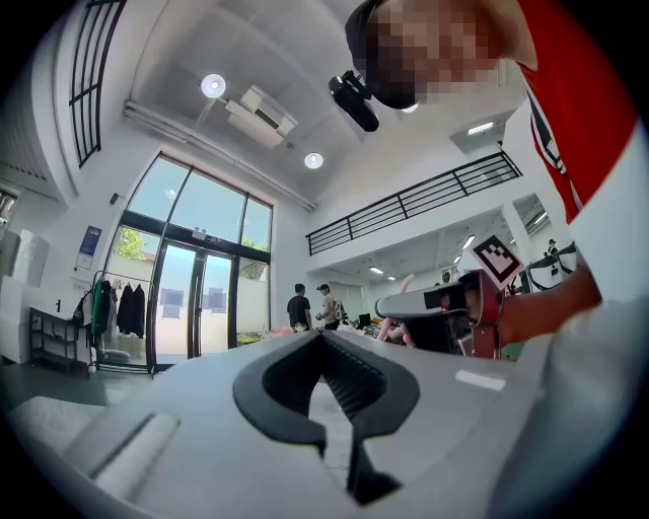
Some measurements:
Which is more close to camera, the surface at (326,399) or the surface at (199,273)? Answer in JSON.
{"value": "surface at (326,399)"}

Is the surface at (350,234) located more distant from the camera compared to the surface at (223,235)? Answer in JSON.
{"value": true}

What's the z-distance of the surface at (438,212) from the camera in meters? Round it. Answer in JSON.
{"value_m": 2.9}

